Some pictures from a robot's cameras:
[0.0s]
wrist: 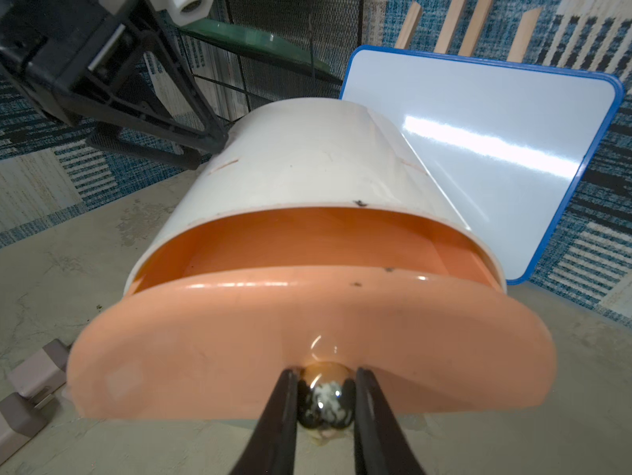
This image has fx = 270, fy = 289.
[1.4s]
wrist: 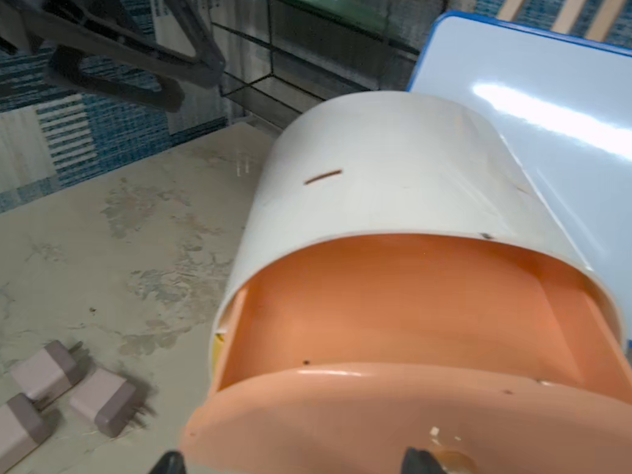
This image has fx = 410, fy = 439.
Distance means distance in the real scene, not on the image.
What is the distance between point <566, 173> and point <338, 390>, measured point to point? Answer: Around 35.7 cm.
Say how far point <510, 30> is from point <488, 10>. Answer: Around 9.7 cm.
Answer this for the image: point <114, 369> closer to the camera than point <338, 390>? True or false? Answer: False.
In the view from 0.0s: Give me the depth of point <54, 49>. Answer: Around 13.3 cm.
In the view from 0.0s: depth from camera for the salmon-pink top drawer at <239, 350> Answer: Around 9.5 cm.
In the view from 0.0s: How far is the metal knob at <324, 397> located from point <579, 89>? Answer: Around 35.8 cm.
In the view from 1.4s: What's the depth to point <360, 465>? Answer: Around 16.6 cm.
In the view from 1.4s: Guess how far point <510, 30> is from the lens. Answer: Around 41.5 cm.
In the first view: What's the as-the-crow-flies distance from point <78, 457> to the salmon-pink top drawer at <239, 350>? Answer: Around 30.5 cm.
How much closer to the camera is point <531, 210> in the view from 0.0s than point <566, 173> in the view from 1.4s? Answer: 11.3 cm.
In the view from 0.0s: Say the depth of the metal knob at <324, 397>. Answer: Around 8.6 cm.
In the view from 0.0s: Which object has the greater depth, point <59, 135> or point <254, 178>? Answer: Point <59, 135>.
